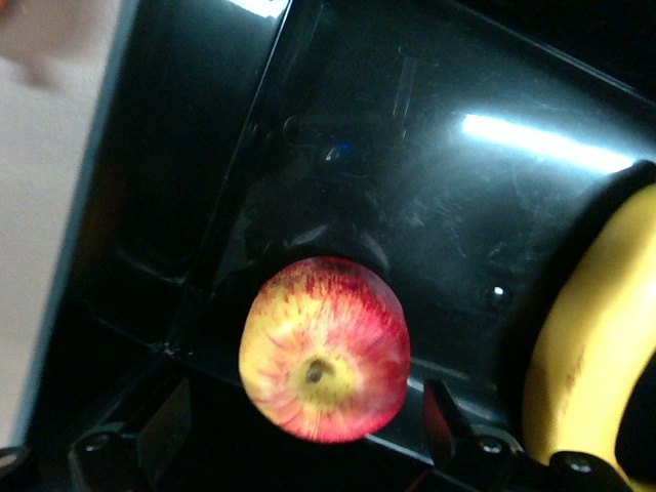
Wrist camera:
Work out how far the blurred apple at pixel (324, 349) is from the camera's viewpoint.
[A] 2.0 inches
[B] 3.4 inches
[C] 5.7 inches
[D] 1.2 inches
C

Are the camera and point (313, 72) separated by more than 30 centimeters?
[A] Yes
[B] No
B

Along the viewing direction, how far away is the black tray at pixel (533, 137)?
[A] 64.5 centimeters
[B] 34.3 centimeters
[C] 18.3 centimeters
C

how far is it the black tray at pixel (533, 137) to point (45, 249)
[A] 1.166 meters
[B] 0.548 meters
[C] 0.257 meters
C

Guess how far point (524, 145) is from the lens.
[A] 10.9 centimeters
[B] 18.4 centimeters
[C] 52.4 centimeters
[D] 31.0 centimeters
B

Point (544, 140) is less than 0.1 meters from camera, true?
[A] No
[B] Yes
A

